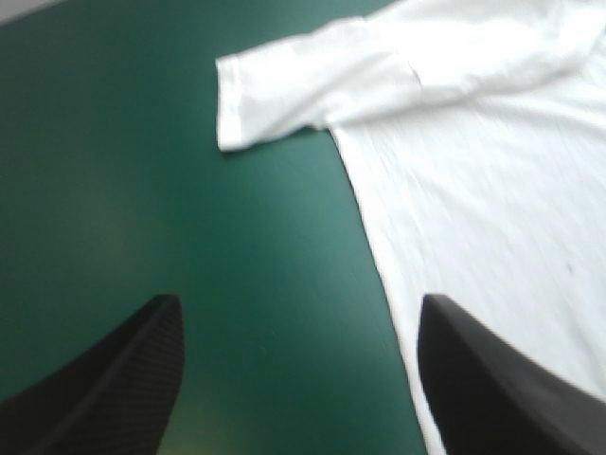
Input: Which way in the image should the gripper move, vertically, to back off from the sleeve at (x=418, y=52)? Reply with up or down.
Output: down
Input: camera fixed. does the T-shirt at (x=461, y=108) move left or right to get centred horizontally?
Output: left
Input: For the gripper to distance itself from the sleeve at (x=418, y=52), does it need to move left or right?
Output: left
